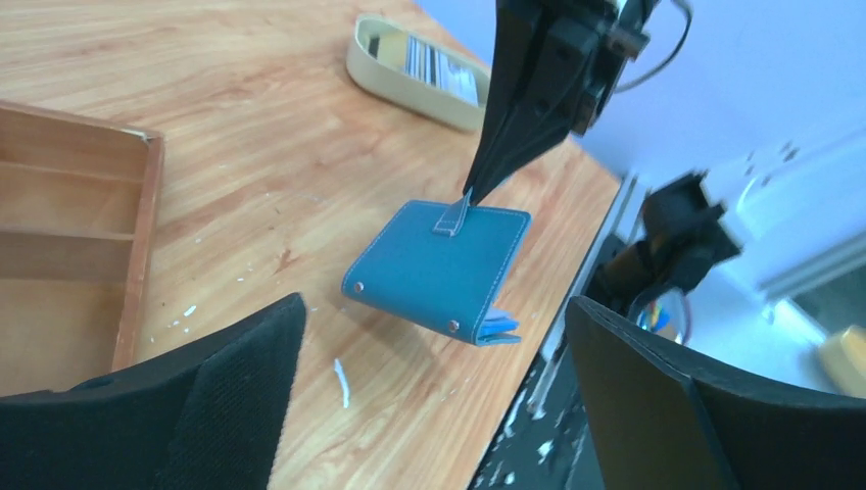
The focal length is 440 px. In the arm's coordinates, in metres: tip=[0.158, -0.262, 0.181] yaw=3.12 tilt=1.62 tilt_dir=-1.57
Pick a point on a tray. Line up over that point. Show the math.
Tray: at (80, 163)
Where the gripper would land: (307, 452)
Gap right in the image: about -0.187 m
Gap up in the image: about 0.139 m
Image right, in the arm's axes = (cos(yaw), sin(yaw)) = (cos(3.12), sin(3.12)) = (-1.000, 0.022)
Image up, in the arm's axes = (-sin(yaw), cos(yaw)) = (-0.022, -1.000)
Move = gap right * image right + gap up * image up = -0.187 * (-1.000, 0.022) + 0.139 * (-0.022, -1.000) = (0.184, -0.143) m
New position = tip + move = (0.158, -0.262) + (0.184, -0.143) = (0.342, -0.405) m
Length of the move = sqrt(0.184^2 + (-0.143)^2) = 0.233 m
Lined up before moving (within 0.02 m)? 0.233 >= 0.02, so no
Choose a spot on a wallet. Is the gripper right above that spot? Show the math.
Wallet: at (428, 275)
Where the gripper would land: (307, 452)
Gap right in the image: about 0.030 m
Gap up in the image: about 0.080 m
Image right, in the arm's axes = (cos(yaw), sin(yaw)) = (cos(3.12), sin(3.12)) = (-1.000, 0.022)
Image up, in the arm's axes = (-sin(yaw), cos(yaw)) = (-0.022, -1.000)
Move = gap right * image right + gap up * image up = 0.030 * (-1.000, 0.022) + 0.080 * (-0.022, -1.000) = (-0.032, -0.079) m
New position = tip + move = (0.158, -0.262) + (-0.032, -0.079) = (0.126, -0.341) m
Length of the move = sqrt((-0.032)^2 + (-0.079)^2) = 0.085 m
Lined up (within 0.02 m)? 0.085 >= 0.02, so no
